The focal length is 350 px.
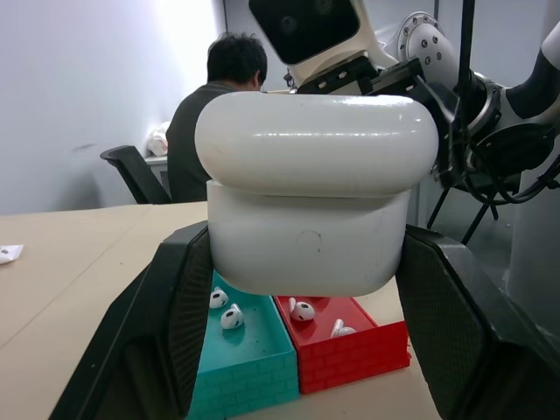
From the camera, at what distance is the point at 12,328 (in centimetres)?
32.5

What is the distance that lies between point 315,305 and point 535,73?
261mm

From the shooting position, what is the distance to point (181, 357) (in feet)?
0.219

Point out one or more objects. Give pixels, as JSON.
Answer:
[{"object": "person", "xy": [191, 136]}]

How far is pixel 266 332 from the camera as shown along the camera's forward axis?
0.296 metres

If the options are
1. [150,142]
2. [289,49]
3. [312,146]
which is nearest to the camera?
[312,146]

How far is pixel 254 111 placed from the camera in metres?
0.077

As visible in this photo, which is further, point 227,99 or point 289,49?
point 289,49

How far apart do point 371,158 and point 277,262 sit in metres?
0.034

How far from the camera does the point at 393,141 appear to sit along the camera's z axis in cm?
7.4

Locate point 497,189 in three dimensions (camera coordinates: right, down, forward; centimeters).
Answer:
(18.6, -1.9, 29.0)

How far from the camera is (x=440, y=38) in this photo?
246mm

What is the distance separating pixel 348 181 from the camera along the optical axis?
0.075m

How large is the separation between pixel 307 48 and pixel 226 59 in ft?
3.177

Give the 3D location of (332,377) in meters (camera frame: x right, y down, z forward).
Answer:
(0.036, 0.114, 0.234)

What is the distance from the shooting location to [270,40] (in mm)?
166

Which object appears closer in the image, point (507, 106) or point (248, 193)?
point (248, 193)
